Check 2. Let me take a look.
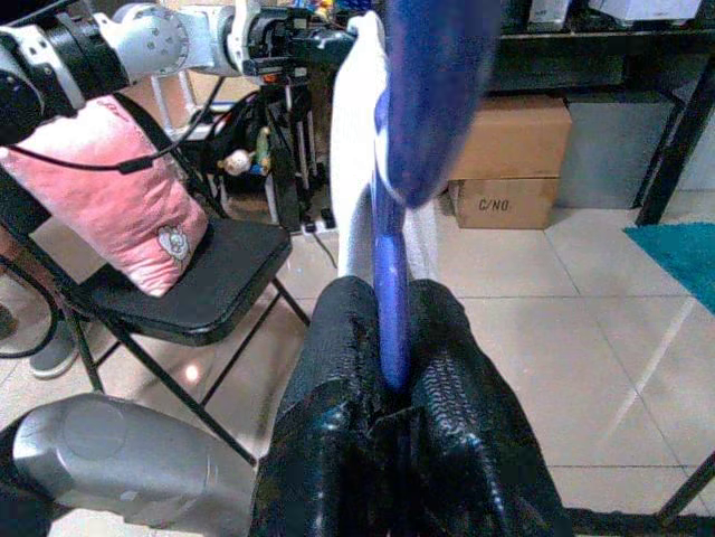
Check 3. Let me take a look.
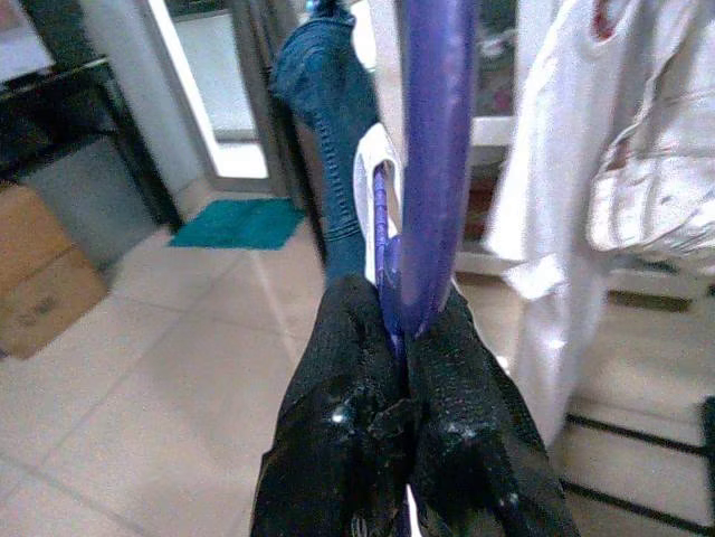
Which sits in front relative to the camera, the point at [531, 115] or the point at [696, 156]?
the point at [531, 115]
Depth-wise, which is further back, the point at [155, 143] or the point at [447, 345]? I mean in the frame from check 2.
the point at [155, 143]
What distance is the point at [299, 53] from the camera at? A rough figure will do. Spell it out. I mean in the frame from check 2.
sixteen inches
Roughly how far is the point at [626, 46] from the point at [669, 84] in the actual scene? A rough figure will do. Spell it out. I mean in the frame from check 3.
four inches
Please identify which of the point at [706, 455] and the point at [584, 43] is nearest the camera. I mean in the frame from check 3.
the point at [584, 43]
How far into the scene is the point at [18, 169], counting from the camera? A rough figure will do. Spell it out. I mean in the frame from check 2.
twenty-nine inches
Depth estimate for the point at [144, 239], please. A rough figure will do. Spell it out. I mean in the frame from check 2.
thirty-five inches
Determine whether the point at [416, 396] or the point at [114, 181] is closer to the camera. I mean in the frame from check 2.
the point at [416, 396]
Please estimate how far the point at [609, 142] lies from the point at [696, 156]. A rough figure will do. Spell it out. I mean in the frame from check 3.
four inches
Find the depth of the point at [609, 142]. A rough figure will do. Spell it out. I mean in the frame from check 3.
nineteen inches
